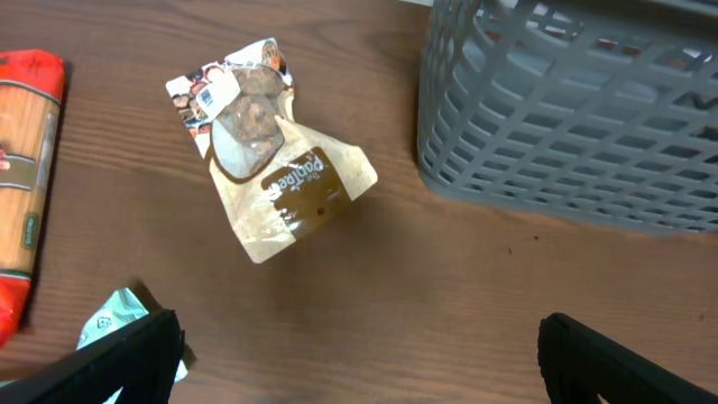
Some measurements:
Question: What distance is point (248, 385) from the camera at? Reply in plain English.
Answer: That's 29.4 centimetres.

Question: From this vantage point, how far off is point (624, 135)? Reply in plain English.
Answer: I'd say 24.5 centimetres.

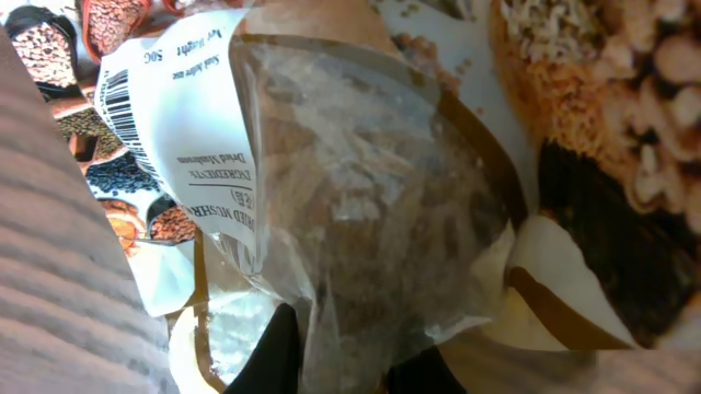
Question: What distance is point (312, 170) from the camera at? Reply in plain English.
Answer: That's 7.1 centimetres.

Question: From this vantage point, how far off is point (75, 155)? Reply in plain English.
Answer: I'd say 10.3 centimetres.

